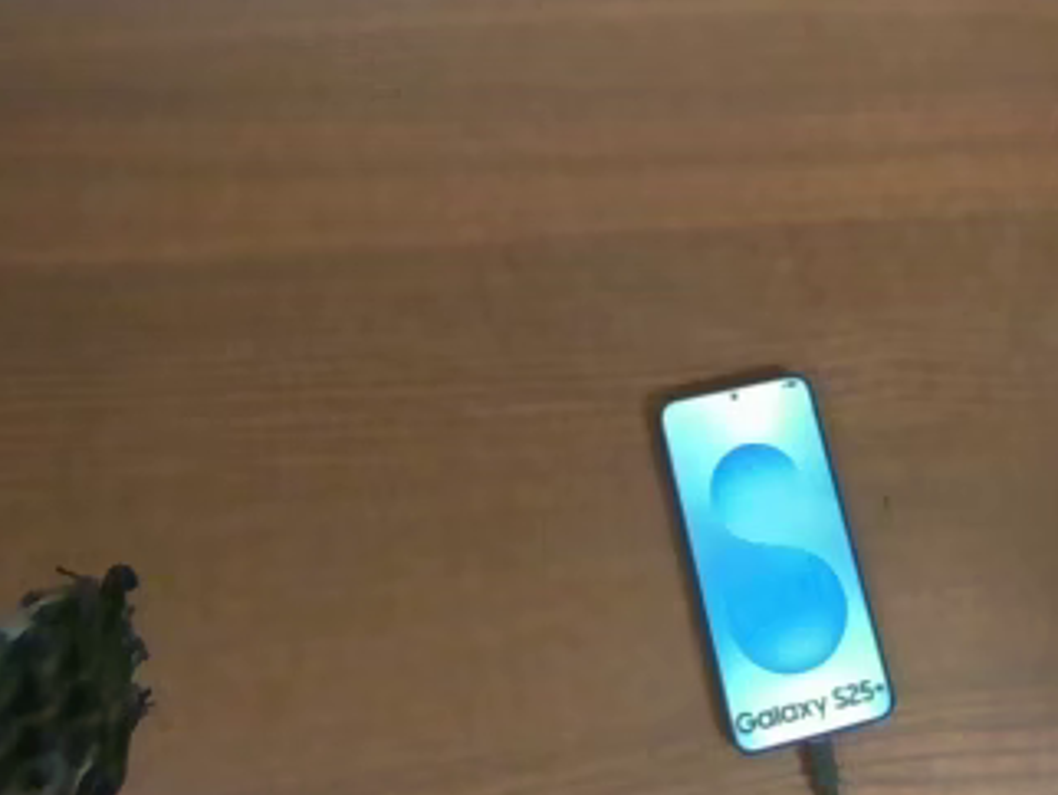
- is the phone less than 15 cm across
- yes
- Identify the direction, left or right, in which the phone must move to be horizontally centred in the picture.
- left
